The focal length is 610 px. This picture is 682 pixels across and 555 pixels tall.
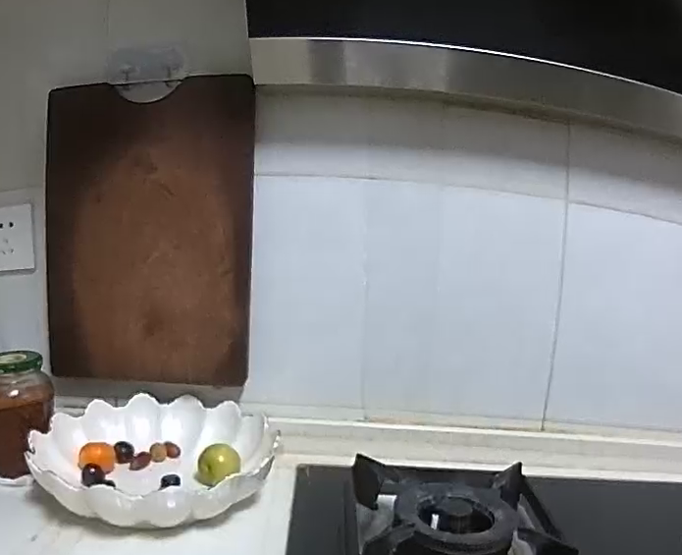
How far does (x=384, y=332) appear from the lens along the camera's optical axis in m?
0.78

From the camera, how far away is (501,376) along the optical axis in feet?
2.58

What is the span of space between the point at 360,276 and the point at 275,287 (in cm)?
10.8

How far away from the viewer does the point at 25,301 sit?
0.76m

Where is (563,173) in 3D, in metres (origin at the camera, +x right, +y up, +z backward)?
(0.292, 0.149, -0.758)

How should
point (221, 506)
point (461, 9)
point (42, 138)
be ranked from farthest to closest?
point (42, 138)
point (461, 9)
point (221, 506)

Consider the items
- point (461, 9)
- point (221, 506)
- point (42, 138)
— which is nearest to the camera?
point (221, 506)

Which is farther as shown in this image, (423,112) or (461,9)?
(423,112)

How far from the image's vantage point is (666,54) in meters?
0.60

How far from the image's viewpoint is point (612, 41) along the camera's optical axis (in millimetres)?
604

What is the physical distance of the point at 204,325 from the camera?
737 mm

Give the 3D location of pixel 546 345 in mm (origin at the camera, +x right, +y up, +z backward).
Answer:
(277, -78, -783)

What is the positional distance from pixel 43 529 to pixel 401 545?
14.30 inches

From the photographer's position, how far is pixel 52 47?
2.369ft

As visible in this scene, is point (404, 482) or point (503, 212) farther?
point (503, 212)

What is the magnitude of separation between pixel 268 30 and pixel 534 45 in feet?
0.92

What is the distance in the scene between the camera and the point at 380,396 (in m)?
0.79

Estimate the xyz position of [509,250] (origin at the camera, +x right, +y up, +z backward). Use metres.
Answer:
(0.218, 0.042, -0.769)

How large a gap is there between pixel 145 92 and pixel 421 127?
1.123ft

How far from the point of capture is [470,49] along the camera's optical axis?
614mm

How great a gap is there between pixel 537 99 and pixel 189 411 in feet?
1.90

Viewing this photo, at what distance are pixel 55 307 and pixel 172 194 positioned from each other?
217 millimetres

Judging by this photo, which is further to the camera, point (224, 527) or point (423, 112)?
point (423, 112)
